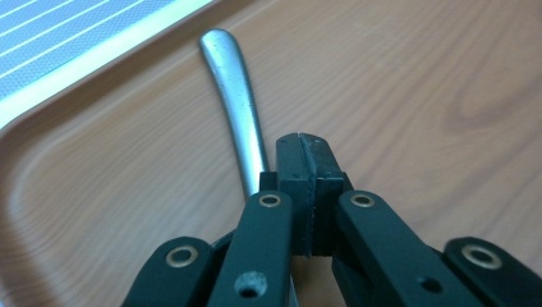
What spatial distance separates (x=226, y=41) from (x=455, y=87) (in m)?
0.113

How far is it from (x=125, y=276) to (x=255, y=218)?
0.063 meters

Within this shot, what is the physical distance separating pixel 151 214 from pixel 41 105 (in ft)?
0.208

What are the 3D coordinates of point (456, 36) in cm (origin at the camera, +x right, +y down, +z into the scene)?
(10.0, -6.3, 14.8)

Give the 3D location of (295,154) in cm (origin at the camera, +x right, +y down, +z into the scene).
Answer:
(0.8, 0.0, 9.1)

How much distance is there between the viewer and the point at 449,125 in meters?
0.126

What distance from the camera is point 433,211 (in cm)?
11.1

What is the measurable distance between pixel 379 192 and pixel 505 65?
0.334 feet

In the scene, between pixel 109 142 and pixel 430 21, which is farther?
pixel 430 21

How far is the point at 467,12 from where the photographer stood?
0.156 m

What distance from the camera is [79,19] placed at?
0.490 feet

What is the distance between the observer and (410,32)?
14.9 cm

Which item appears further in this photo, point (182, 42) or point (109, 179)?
point (182, 42)

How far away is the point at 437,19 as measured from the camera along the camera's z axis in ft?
0.502

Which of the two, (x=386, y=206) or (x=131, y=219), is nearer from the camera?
(x=386, y=206)

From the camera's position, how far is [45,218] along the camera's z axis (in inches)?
4.08

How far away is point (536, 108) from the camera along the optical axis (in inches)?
5.19

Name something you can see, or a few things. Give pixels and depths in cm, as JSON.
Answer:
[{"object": "slim metal utensil handle", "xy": [235, 96], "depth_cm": 11.1}]
